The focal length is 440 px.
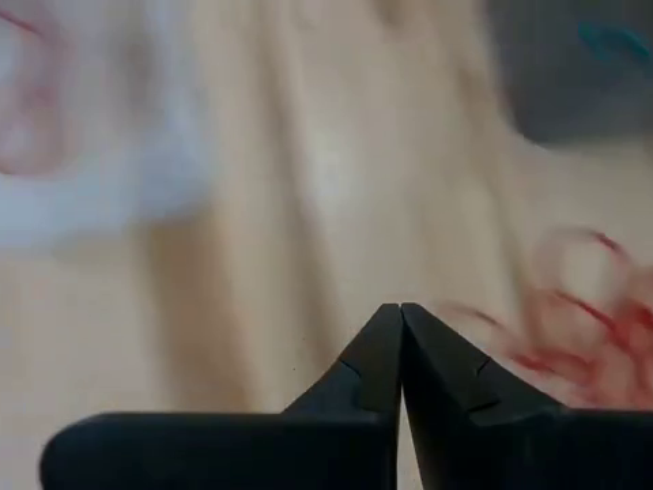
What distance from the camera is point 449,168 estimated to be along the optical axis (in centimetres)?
22.6

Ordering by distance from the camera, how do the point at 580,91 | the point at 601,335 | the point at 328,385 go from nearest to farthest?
1. the point at 328,385
2. the point at 601,335
3. the point at 580,91

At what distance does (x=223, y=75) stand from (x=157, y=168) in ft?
0.198

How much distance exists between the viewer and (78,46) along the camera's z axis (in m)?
0.245

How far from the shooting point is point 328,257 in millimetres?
220

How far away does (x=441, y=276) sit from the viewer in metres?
0.216

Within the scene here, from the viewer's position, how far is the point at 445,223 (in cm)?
22.1

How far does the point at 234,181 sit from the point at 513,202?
0.144 meters

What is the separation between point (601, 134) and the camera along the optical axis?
225 mm

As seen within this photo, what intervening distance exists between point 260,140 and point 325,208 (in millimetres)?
50

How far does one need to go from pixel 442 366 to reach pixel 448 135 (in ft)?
0.600

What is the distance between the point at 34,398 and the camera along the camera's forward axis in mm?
214

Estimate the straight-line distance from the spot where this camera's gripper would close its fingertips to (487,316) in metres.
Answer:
0.121

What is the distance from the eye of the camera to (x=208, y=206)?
0.227 m

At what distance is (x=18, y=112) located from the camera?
240 mm

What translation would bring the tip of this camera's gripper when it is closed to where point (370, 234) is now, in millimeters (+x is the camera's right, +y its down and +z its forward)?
(3, -25, 113)

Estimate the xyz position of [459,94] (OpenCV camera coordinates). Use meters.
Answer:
(0.072, -0.081, 0.233)

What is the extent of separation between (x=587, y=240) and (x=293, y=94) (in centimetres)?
17.1

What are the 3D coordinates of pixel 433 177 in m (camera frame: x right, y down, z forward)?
(0.056, -0.035, 0.225)

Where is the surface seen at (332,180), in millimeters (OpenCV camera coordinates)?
(4, -33, 227)

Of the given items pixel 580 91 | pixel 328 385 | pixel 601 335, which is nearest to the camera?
pixel 328 385

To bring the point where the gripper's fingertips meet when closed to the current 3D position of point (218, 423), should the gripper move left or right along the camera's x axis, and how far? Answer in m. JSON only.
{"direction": "left", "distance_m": 0.028}

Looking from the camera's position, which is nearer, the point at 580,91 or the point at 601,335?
the point at 601,335

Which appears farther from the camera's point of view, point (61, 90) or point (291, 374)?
point (61, 90)

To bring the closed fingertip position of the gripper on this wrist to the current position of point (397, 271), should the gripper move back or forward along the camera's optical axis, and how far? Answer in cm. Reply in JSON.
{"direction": "forward", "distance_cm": 10.9}

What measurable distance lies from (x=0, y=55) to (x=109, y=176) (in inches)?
3.57

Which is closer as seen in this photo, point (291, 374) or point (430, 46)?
point (291, 374)
